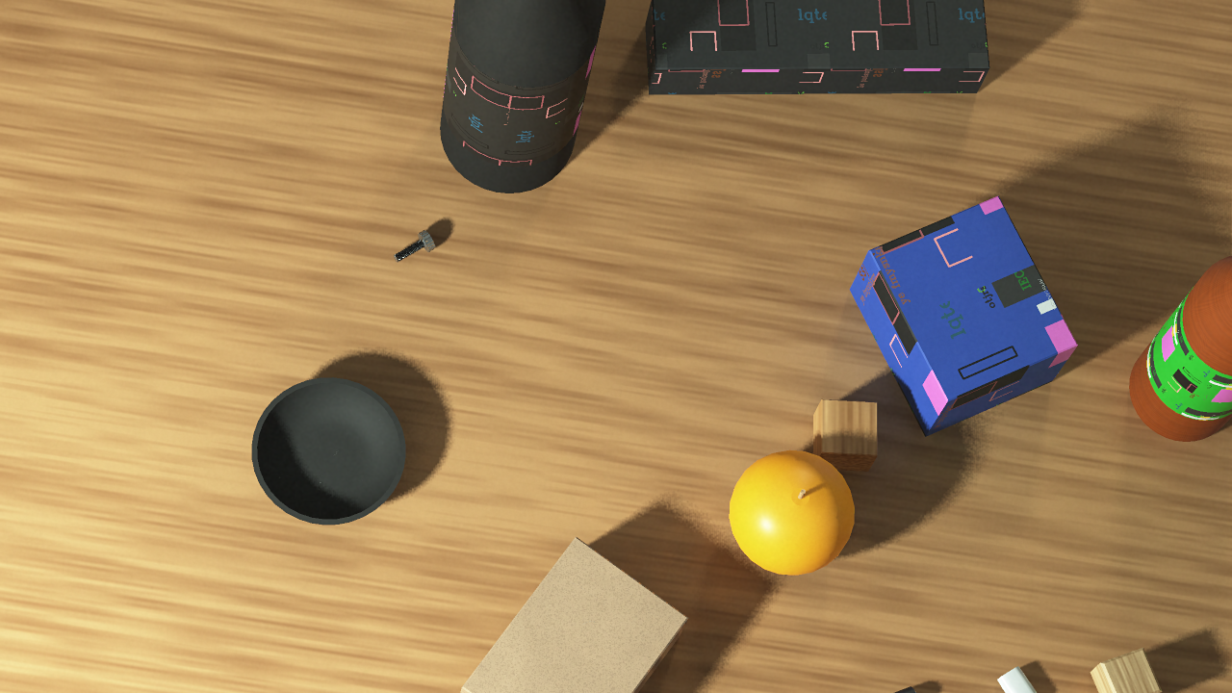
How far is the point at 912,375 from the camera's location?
5.853 ft

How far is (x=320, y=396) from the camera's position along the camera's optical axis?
1767 millimetres

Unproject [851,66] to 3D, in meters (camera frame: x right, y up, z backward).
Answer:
(0.131, 0.155, -1.833)

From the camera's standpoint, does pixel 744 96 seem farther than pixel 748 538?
Yes

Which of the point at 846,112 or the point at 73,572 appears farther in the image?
the point at 846,112

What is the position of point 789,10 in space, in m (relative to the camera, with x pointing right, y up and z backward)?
(0.097, 0.188, -1.840)

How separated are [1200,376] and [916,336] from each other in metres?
0.150

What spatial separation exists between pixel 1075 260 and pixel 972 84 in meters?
0.115

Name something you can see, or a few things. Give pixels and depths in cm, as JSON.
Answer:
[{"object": "box", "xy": [815, 46], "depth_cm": 183.5}, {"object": "bolt", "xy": [416, 246], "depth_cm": 180.5}]

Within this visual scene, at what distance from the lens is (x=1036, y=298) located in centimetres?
177.0

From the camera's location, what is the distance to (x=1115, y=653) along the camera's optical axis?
177.8 cm

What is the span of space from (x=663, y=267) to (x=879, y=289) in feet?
0.410

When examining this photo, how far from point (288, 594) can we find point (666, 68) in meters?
0.357

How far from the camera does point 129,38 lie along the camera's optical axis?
1837 millimetres

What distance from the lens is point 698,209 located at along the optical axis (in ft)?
6.028

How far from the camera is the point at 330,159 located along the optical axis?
1826mm

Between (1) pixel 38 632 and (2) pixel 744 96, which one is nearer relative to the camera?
(1) pixel 38 632

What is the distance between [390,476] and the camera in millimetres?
1755
